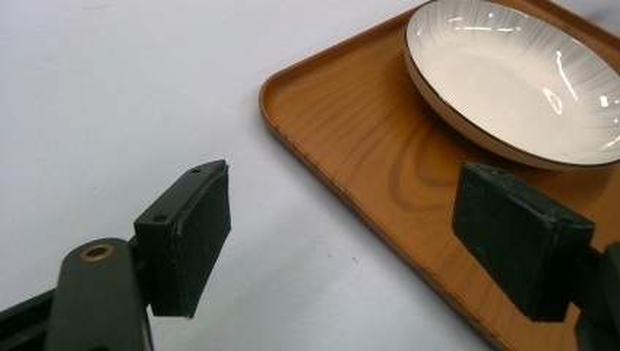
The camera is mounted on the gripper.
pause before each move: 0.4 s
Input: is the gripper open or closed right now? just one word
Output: open
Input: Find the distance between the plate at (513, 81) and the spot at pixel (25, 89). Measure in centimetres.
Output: 35.9
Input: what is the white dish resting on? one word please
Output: tray
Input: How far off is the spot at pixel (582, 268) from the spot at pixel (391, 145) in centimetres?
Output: 15.3
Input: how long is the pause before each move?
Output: 0.4 s
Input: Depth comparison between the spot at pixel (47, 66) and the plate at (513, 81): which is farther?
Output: plate at (513, 81)
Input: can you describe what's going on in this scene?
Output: a shallow white dish with greyish streaks and a dark rim sits on a brown wood-grain tray, on a plain white surface. two black gripper fingers are in the foreground, spread apart with nothing held between them.
